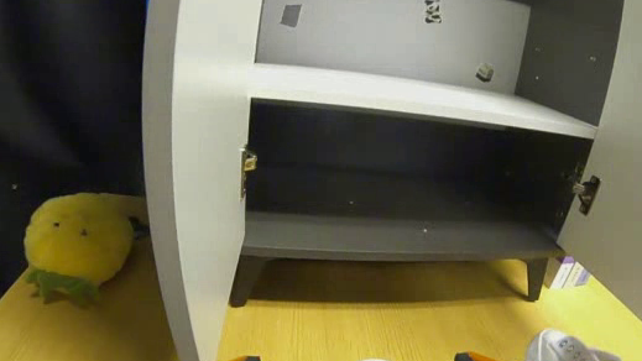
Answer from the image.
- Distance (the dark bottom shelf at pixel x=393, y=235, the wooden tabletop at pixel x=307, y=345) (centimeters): 20.1
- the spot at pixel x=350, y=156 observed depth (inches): 28.1
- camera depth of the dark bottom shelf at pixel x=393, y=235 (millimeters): 516
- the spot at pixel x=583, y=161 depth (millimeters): 472
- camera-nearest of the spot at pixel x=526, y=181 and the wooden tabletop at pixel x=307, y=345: wooden tabletop at pixel x=307, y=345
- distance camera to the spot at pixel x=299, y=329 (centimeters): 49.3
